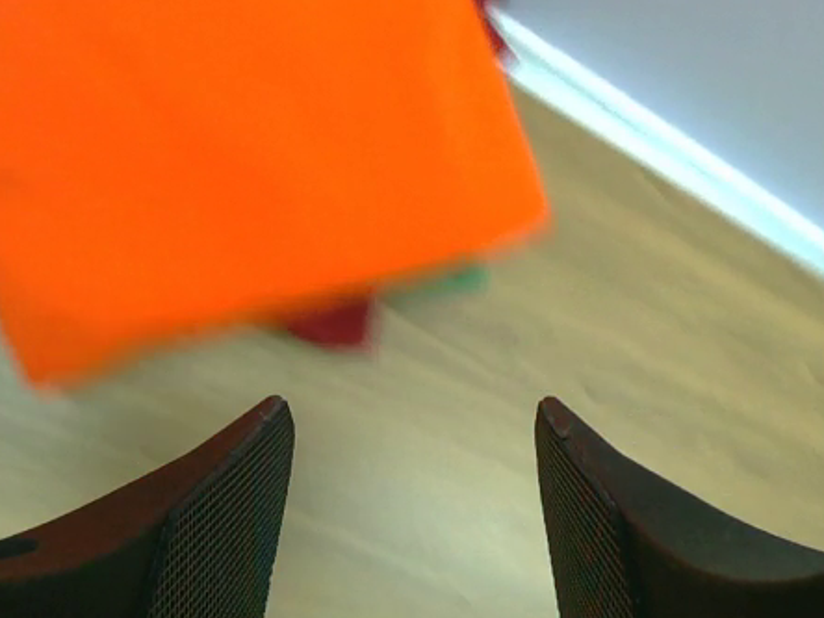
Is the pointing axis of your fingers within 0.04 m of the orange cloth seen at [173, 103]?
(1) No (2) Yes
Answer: 1
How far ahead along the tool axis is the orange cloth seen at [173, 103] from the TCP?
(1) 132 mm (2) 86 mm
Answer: 1
